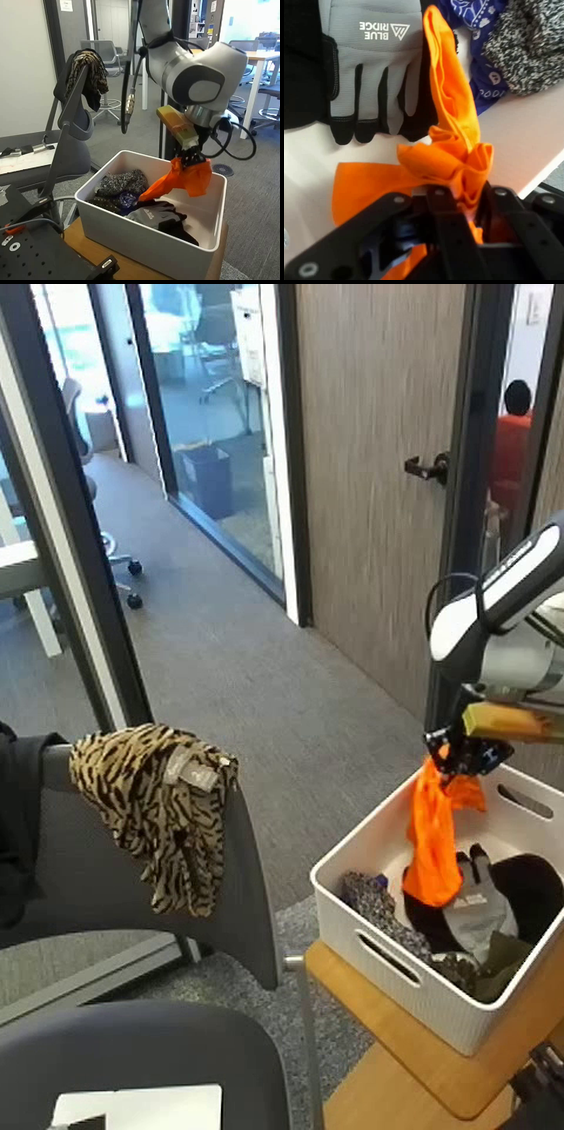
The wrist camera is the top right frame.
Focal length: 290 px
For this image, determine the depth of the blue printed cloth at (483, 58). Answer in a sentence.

The camera is separated from the blue printed cloth at (483, 58) by 0.326 meters.

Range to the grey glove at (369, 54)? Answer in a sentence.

Relative to the camera, the grey glove at (369, 54) sits at a depth of 0.270 meters.

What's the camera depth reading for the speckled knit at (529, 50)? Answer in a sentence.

Relative to the camera, the speckled knit at (529, 50) sits at a depth of 0.299 meters.

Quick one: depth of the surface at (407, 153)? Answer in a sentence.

The surface at (407, 153) is at a depth of 0.149 meters.

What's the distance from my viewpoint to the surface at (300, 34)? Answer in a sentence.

Seen from the camera, the surface at (300, 34) lies at a depth of 0.263 meters.

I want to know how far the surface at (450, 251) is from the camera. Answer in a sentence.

The photo places the surface at (450, 251) at a depth of 0.084 meters.

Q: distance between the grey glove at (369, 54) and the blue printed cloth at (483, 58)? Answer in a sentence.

As the crow flies, the grey glove at (369, 54) to the blue printed cloth at (483, 58) is 0.130 meters.

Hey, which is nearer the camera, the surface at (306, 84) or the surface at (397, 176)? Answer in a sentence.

In this photo, of the surface at (306, 84) and the surface at (397, 176), the one closer to the camera is the surface at (397, 176).

